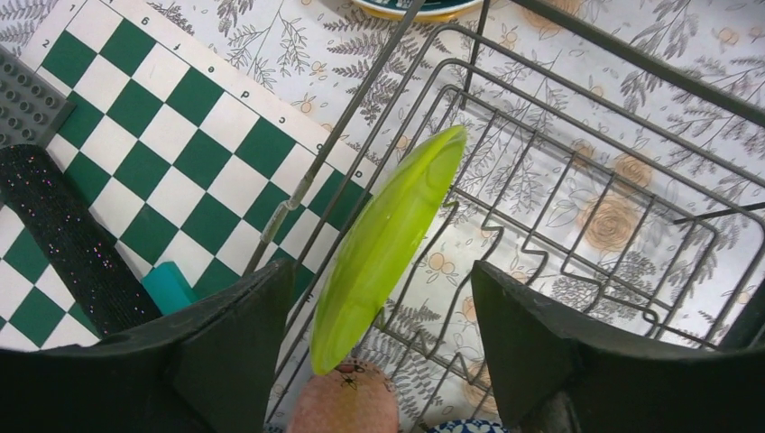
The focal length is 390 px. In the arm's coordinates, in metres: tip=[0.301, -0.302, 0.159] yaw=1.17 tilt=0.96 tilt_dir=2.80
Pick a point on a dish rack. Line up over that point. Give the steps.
Dish rack: at (482, 99)
Spot straight below the gripper: (396, 262)
Offset right in the image ≈ 0.065 m
Offset up in the image ≈ 0.122 m
Image right, in the arm's axes = (cos(yaw), sin(yaw)) = (cos(1.17), sin(1.17)) = (0.390, 0.921)
Image up, in the arm's axes = (-sin(yaw), cos(yaw)) = (-0.921, 0.390)
Move = offset right · image right + offset up · image up = 0.065 · (0.390, 0.921) + 0.122 · (-0.921, 0.390) = (-0.087, 0.107) m
Target = tip + move = (0.301, -0.302) + (-0.087, 0.107) = (0.214, -0.195) m
Distance to move = √((-0.087)² + 0.107²) = 0.138 m
Already lined up (within 0.02 m)? 0.138 ≥ 0.02, so no
